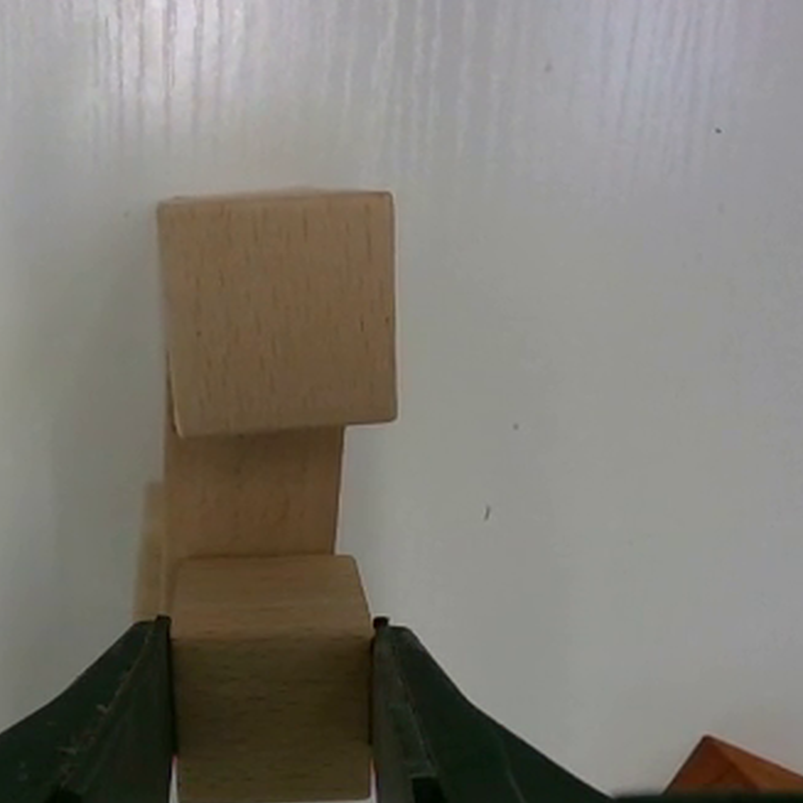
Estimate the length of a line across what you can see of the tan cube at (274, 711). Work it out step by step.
Real size ~ 3.9 cm
Edge pixels: (269, 558), (278, 801)
Apparent size = sqrt((278 - 269)**2 + (801 - 558)**2) = 243 px
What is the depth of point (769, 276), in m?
0.207
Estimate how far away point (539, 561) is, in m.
0.223
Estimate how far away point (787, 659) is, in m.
0.243
